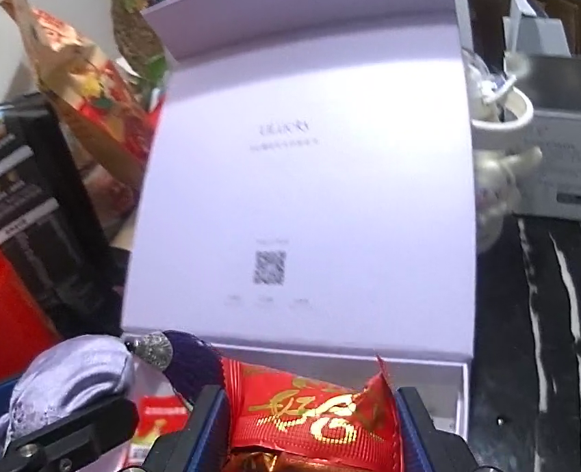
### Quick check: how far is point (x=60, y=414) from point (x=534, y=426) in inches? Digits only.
9.5

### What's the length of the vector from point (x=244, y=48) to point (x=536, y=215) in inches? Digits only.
11.6

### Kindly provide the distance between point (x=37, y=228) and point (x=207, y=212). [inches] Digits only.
6.2

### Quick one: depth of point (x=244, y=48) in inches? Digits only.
11.7

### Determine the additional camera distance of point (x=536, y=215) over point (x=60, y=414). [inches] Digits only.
8.7

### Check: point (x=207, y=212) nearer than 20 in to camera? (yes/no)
Yes

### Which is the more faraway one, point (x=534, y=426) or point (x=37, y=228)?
point (x=37, y=228)

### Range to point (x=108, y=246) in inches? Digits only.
13.4

